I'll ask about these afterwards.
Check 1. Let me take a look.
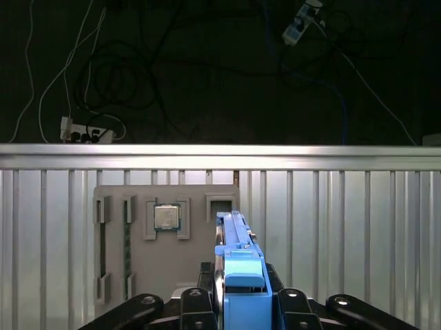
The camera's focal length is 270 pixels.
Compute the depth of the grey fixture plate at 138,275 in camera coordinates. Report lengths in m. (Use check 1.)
0.387 m.
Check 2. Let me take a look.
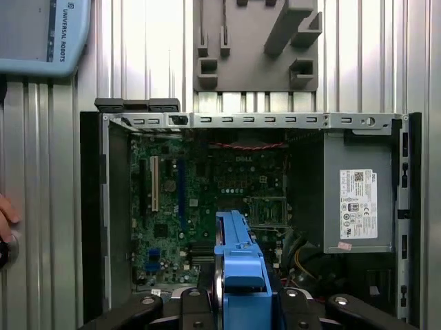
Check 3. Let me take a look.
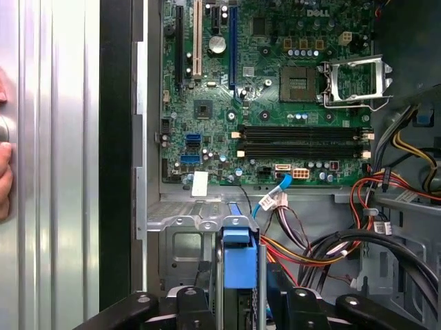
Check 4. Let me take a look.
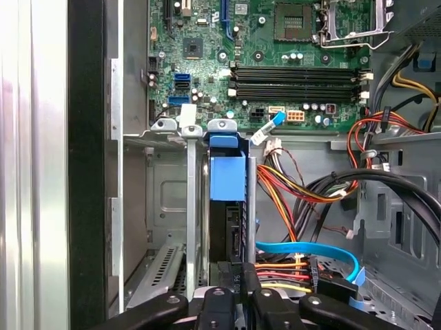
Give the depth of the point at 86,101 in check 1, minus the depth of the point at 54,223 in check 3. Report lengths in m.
0.880 m.
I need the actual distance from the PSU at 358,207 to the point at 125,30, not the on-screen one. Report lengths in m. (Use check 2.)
0.438 m.
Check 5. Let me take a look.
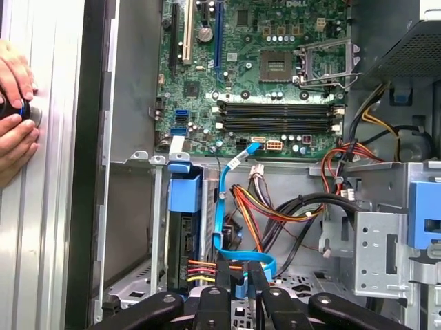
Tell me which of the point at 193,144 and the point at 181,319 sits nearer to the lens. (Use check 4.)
The point at 181,319.
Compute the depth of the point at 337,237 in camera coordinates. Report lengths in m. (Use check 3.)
0.276 m.
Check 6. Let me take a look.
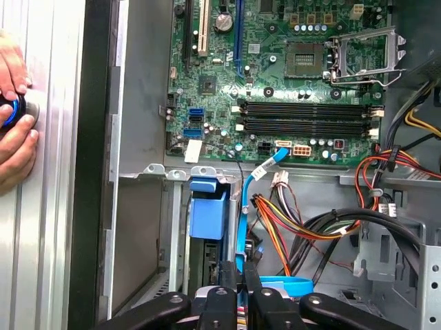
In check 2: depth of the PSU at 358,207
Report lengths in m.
0.302 m.
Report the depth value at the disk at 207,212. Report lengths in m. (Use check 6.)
0.182 m.
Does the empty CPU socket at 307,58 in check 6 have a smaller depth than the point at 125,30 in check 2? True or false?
True.
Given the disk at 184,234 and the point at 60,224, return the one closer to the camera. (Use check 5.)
The disk at 184,234.
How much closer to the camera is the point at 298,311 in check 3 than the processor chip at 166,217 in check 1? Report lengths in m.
0.282 m.
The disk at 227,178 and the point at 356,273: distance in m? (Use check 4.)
0.083 m.
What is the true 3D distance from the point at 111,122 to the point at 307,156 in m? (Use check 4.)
0.233 m.
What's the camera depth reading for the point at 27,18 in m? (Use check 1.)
1.220 m.
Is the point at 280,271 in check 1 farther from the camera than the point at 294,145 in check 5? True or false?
True.
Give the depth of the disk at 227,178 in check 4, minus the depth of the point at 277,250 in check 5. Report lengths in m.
-0.196 m.
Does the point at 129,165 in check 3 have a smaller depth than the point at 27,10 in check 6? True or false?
True.
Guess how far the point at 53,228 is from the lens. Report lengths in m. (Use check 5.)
0.407 m.
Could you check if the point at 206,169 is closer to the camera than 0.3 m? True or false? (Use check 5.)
True.
